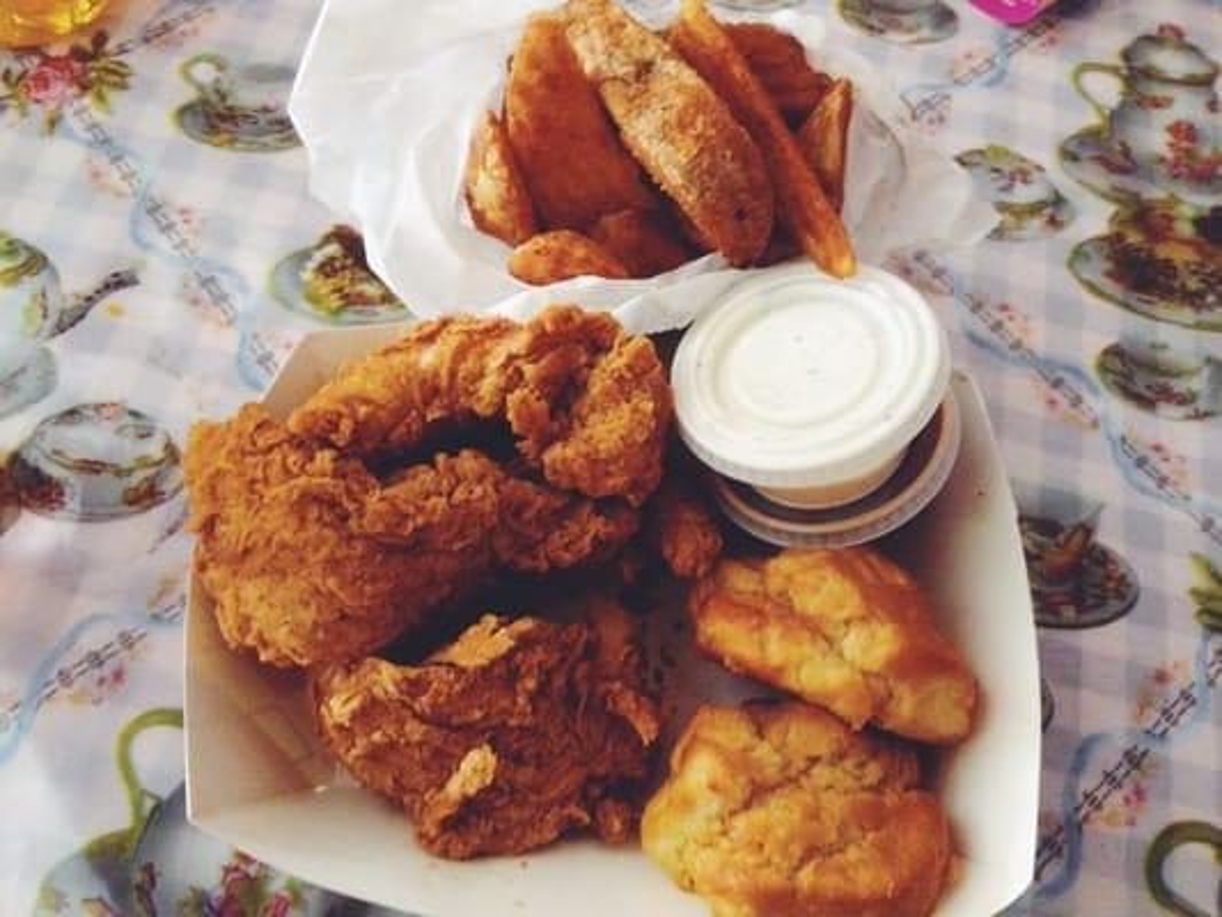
1. Need depth of the ranch dressing cup at (810, 383) from the camera.
1) 554 mm 2) 1056 mm
1
2. The golden biscuit at (837, 638): more than 300 mm from the lens or not?
1) Yes 2) No
1
3. Estimate the distance from the camera to the potato wedge at (565, 134).
1) 585 mm 2) 274 mm
1
4. Quick one: depth of the fried chicken tender at (363, 537)?
1) 1109 mm 2) 516 mm
2
5. Estimate the distance from the camera to the spot at pixel (296, 269).
1) 1013 mm 2) 664 mm
2
